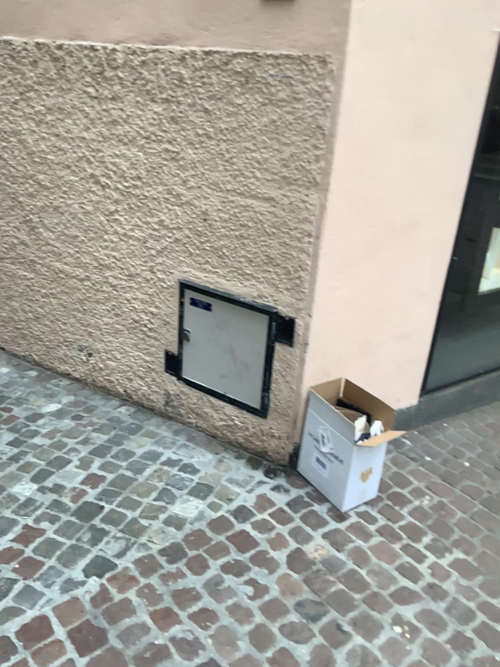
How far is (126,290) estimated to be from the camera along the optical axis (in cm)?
284

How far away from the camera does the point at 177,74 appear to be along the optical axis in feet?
7.43

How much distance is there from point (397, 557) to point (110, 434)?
4.74 feet

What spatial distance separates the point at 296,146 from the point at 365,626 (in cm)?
167

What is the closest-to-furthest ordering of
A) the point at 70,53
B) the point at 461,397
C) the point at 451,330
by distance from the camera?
the point at 70,53 < the point at 451,330 < the point at 461,397

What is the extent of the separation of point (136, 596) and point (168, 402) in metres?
1.15

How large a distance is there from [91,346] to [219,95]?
1564 millimetres

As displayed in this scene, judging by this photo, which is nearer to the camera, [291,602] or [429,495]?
[291,602]

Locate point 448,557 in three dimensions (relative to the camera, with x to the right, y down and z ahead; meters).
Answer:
(0.76, 0.86, 2.19)

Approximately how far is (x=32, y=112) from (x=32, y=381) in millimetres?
1483

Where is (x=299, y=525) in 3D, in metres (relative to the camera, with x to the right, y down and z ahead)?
(0.20, 0.76, 2.25)

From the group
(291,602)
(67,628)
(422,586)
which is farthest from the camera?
(422,586)

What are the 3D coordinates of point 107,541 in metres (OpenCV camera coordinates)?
(-0.53, 0.77, 2.10)

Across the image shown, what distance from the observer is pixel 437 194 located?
7.58 feet

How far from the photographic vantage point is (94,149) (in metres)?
2.65

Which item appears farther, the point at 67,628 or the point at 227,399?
the point at 227,399

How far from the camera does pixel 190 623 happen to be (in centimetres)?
180

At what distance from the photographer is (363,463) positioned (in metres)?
2.24

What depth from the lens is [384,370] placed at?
258 cm

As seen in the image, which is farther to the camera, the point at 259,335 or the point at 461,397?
the point at 461,397

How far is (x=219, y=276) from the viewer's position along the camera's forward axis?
8.09 ft

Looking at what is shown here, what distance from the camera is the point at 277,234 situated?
88.3 inches

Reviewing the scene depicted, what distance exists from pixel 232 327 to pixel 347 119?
0.99 metres
